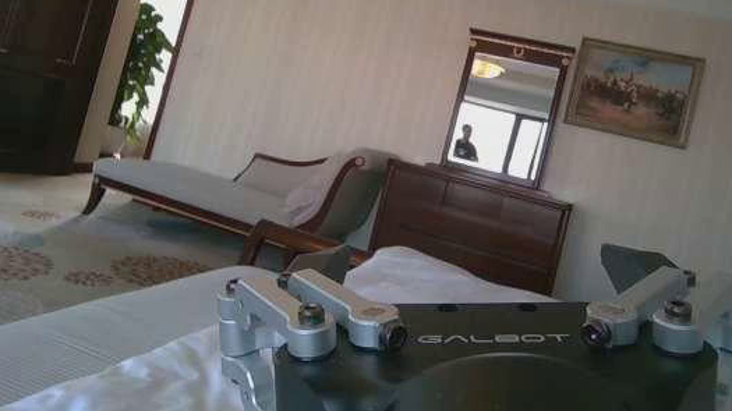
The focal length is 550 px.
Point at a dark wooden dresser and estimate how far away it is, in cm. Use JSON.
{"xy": [498, 230], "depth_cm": 317.2}
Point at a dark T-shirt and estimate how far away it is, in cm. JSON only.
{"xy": [464, 149], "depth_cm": 369.8}
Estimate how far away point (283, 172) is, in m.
3.855
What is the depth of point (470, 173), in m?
3.609
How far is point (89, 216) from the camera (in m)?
3.471
